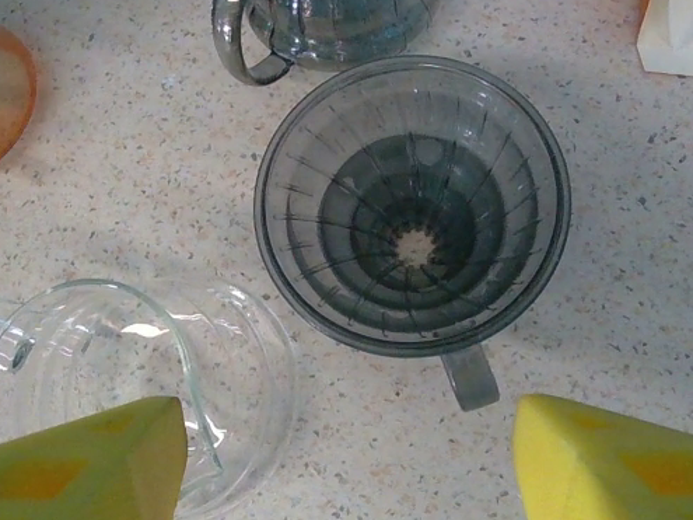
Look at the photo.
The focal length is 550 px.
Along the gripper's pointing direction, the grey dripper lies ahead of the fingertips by 16.0 cm.
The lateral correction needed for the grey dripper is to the right.
